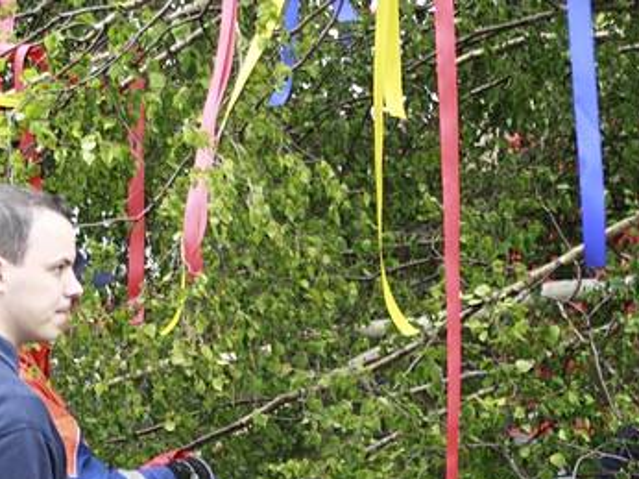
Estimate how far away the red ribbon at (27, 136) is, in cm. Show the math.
Edge pixels: (35, 45), (31, 184)
True size ≈ 29.6 cm
Size in pixels = √((35 − 31)² + (184 − 45)²) = 139 px
Focal length ≈ 1730 px
Distance from the camera = focal length × true size / size in pixels = 1730 × 29.6 / 139 = 368.4 cm
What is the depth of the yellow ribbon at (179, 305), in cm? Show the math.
Edge pixels: (187, 270), (161, 336)
True size ≈ 14.0 cm
Size in pixels = √((187 − 161)² + (336 − 270)²) = 71 px
Distance from the camera = focal length × true size / size in pixels = 1730 × 14.0 / 71 = 341.1 cm
